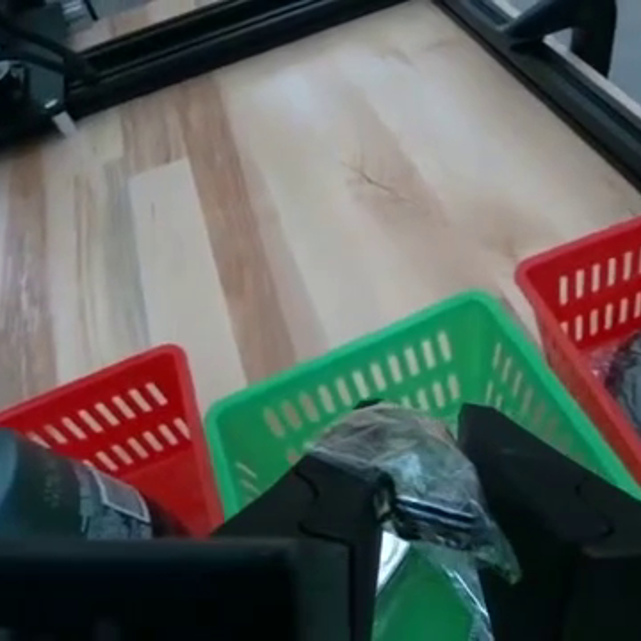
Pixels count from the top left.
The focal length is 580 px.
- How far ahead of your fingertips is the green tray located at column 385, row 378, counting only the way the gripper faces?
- 10.1 cm
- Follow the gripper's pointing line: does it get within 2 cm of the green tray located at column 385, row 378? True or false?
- false
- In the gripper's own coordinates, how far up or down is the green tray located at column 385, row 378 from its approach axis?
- down 4.0 cm
